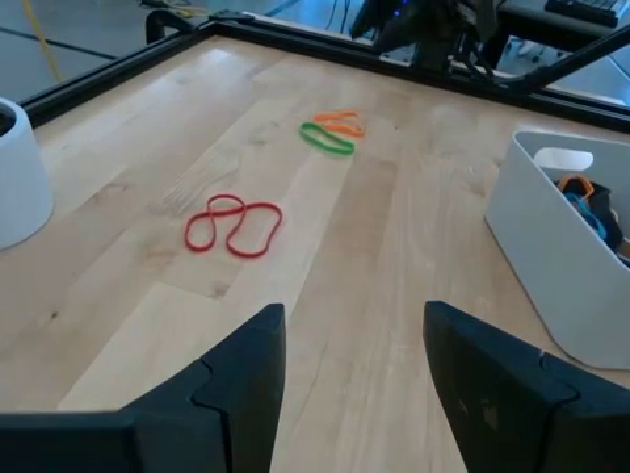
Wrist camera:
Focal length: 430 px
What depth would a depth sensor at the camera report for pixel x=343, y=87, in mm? 604
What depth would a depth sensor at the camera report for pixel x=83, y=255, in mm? 290
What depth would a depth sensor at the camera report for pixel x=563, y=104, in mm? 648
